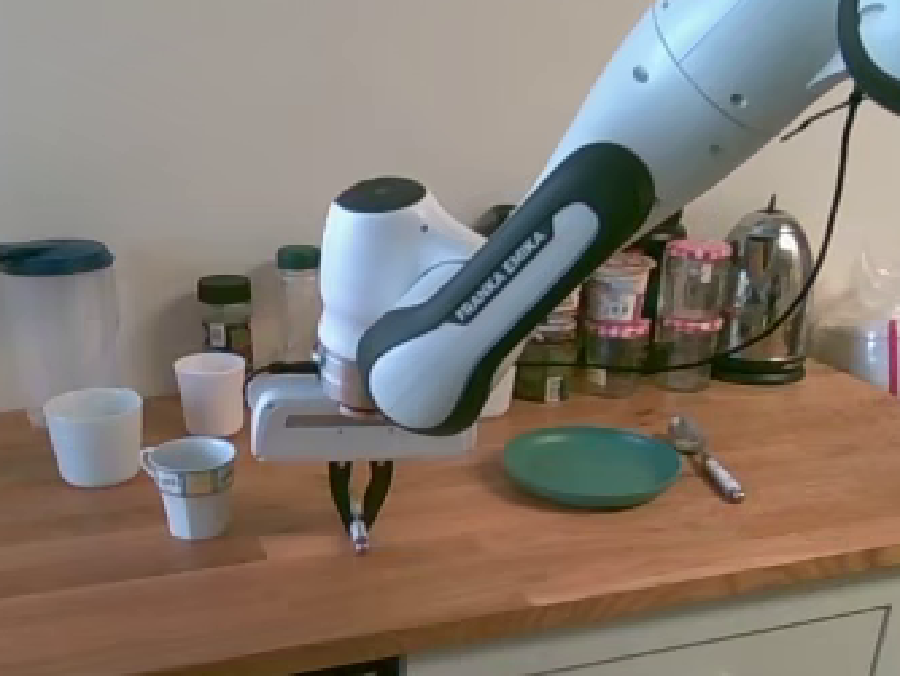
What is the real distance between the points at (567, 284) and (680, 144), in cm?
10.3
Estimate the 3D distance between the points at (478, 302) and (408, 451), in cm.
27.9
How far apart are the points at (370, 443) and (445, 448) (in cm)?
6.9
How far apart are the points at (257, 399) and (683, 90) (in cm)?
43.7
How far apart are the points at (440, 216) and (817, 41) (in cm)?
29.9
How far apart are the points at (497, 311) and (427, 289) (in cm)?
9.4
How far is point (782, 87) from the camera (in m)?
0.60
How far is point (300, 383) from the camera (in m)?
0.92
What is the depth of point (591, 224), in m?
0.65
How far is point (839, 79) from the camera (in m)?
0.59
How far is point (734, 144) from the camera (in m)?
0.64
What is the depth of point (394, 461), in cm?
97.8
